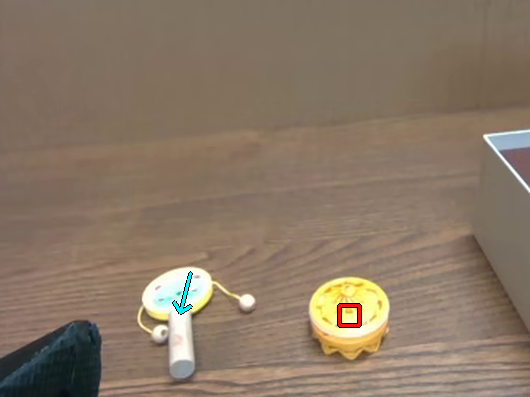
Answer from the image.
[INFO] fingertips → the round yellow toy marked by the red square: 21.0 cm
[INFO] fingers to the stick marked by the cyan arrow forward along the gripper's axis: 17.6 cm
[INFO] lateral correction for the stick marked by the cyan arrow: 10.3 cm to the left
